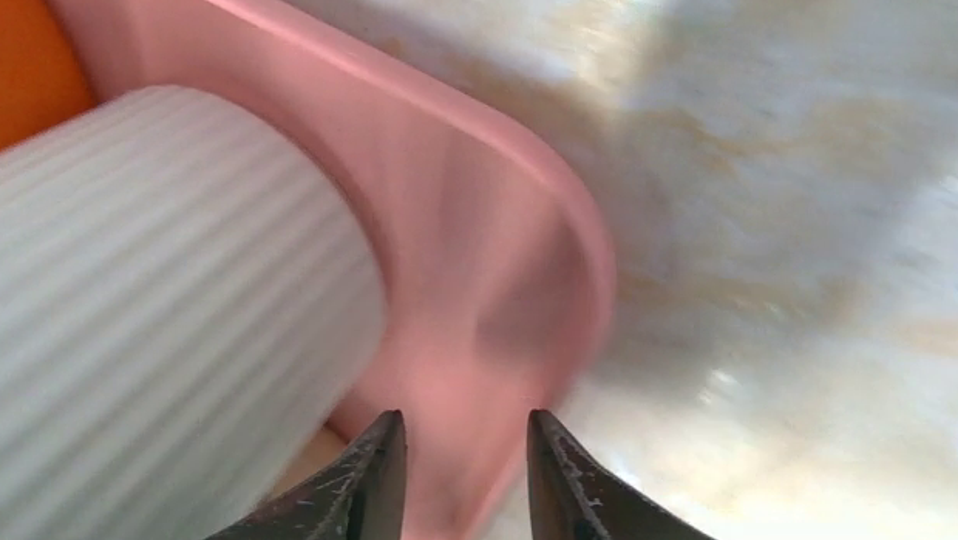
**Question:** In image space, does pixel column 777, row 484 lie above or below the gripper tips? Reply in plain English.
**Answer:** In the camera image, pixel column 777, row 484 is below the gripper tips.

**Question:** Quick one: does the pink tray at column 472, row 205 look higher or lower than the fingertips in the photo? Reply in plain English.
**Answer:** In the photo, the pink tray at column 472, row 205 appears higher than the fingertips.

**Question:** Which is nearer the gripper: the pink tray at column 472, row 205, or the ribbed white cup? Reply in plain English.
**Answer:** Of the pink tray and the ribbed white cup, the one with less distance to the fingertips is the pink tray.

